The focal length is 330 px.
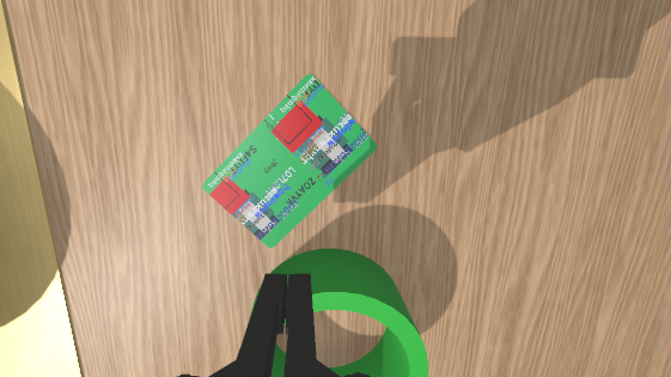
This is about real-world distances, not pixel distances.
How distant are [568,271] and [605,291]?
3.1cm

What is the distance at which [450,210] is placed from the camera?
0.197 m

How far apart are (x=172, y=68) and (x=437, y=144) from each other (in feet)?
0.475

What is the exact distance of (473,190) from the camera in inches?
7.70

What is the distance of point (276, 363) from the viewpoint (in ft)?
0.649

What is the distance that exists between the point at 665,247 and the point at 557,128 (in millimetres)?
108

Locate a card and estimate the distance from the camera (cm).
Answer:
(290,162), 18.3 cm

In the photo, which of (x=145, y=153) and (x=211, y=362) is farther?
(x=211, y=362)

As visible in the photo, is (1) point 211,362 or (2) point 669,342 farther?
(2) point 669,342

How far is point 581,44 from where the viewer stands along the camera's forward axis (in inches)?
7.11

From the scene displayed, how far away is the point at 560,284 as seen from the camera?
215mm

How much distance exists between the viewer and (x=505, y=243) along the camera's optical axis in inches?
8.07

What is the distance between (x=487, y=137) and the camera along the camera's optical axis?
18.9cm

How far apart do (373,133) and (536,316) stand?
0.160m

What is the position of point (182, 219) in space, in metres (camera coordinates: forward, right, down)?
(0.187, -0.088, 0.018)

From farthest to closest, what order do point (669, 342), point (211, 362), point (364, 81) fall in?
point (669, 342) > point (211, 362) > point (364, 81)

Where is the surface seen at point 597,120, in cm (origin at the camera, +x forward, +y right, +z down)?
(19.1, 14.3, -3.7)

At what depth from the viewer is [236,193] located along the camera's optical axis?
7.27 inches
